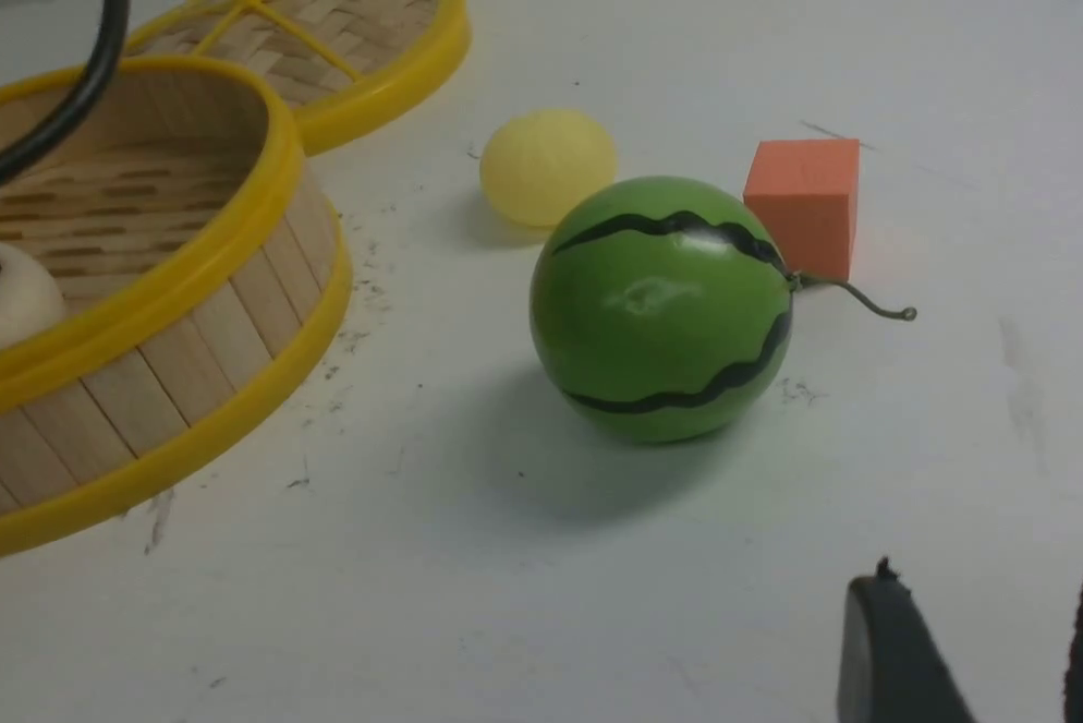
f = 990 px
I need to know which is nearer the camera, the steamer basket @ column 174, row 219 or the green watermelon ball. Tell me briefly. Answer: Looks like the green watermelon ball.
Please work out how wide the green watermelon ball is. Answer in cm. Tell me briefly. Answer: Close to 7.3 centimeters.
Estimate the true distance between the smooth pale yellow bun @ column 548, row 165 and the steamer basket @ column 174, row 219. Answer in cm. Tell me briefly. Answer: Best guess: 15.3 centimeters.
